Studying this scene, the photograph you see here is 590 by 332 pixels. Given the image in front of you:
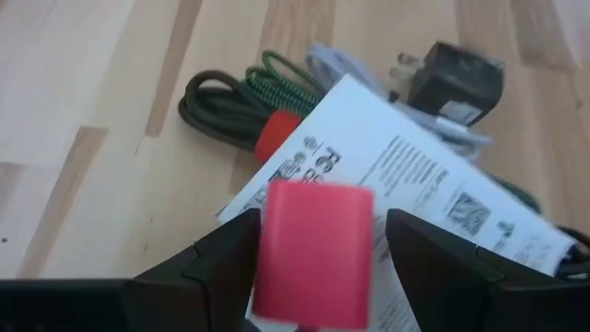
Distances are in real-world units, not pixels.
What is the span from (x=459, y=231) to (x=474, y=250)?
46mm

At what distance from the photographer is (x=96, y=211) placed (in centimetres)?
14.8

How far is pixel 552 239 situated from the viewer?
11.6 centimetres

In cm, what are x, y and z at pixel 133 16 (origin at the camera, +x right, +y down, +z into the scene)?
(-10.6, -9.9, 19.3)

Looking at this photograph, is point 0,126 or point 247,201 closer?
point 247,201

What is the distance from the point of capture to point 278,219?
3.54 inches

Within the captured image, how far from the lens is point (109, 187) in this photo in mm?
153

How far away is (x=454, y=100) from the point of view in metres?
0.16

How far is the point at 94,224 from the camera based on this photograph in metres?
0.15

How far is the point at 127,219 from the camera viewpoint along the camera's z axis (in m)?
0.15

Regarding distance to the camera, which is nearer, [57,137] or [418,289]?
[418,289]

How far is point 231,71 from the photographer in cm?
18.4

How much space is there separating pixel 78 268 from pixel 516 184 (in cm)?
23.4

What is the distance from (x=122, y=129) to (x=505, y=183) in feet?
0.68

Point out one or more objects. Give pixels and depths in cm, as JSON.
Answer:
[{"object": "red-pink block", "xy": [313, 244], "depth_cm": 8.8}]

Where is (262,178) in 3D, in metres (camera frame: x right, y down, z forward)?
(-0.013, 0.004, 0.118)

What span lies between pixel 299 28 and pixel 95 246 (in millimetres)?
174

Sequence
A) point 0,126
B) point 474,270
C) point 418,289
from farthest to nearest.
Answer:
1. point 0,126
2. point 418,289
3. point 474,270
